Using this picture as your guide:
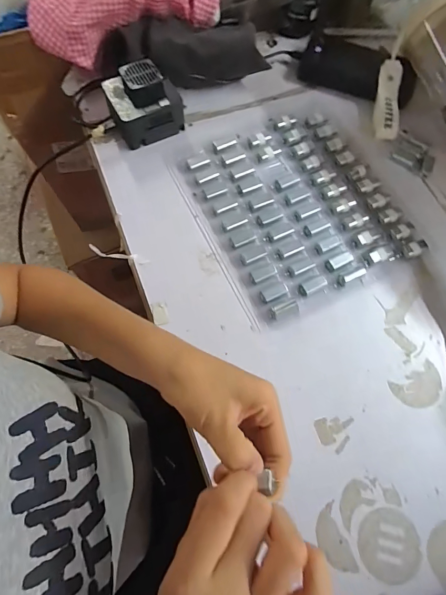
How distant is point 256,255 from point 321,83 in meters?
0.287

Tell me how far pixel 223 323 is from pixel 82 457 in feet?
0.579

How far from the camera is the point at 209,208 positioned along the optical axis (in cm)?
40.9

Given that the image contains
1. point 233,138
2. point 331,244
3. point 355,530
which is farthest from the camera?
point 233,138

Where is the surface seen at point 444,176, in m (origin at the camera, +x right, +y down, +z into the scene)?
(0.277, -0.151, 0.439)

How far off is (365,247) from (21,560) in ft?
1.301

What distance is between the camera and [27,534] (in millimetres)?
211

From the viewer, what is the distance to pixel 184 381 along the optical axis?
231mm

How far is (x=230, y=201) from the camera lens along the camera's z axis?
41.1 cm

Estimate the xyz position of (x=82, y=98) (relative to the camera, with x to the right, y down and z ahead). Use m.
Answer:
(-0.185, -0.262, 0.463)

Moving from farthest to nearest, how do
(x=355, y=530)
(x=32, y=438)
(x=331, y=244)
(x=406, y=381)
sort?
(x=331, y=244) > (x=406, y=381) > (x=355, y=530) > (x=32, y=438)

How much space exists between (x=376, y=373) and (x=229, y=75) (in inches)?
16.06

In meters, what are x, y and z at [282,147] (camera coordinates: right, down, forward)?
(0.075, -0.189, 0.441)

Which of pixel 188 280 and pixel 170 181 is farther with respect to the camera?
pixel 170 181

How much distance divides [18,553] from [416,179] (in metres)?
0.514

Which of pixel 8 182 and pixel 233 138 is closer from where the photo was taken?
pixel 233 138

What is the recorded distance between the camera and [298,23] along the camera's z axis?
518mm

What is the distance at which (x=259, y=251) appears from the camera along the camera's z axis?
390 millimetres

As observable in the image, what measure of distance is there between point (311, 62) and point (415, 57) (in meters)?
0.134

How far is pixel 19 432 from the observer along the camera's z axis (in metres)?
0.226

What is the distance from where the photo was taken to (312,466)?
320mm

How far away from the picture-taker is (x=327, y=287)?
1.240 feet

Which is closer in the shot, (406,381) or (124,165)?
(406,381)
